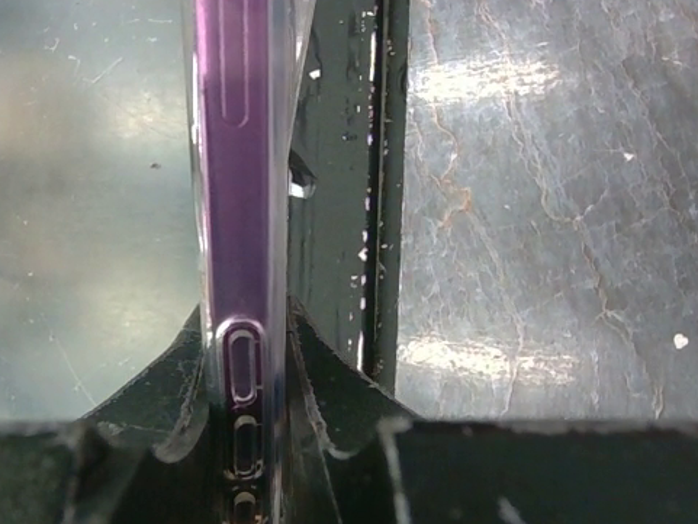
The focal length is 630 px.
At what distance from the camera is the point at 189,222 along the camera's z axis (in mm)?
470

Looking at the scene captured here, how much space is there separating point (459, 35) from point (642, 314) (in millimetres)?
190

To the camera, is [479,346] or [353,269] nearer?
[479,346]

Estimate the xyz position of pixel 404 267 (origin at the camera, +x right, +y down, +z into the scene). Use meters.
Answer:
(0.033, 0.003, 0.405)

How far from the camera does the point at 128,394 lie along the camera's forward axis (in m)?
0.086

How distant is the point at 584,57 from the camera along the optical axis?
0.361 m

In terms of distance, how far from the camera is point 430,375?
0.399m

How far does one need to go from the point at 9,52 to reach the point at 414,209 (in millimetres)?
439

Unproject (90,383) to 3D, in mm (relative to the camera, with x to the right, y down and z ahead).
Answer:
(-221, 105, 516)

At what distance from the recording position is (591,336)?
1.188 ft

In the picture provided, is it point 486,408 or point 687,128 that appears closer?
point 687,128

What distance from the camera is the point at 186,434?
0.072 metres

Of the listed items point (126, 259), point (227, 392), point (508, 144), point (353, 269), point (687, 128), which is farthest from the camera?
point (126, 259)

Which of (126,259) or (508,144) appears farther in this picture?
(126,259)

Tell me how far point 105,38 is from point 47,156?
121 millimetres

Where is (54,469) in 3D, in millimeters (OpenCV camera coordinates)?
(-16, 11, 32)

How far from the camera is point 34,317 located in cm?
54.7

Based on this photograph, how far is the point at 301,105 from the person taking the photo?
43.1 centimetres

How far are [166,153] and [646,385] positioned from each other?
1.174 feet

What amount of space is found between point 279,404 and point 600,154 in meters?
0.320

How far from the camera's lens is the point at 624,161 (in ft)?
1.161

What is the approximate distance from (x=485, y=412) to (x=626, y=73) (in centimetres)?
20.4

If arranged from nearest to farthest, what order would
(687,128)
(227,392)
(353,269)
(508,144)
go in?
1. (227,392)
2. (687,128)
3. (508,144)
4. (353,269)
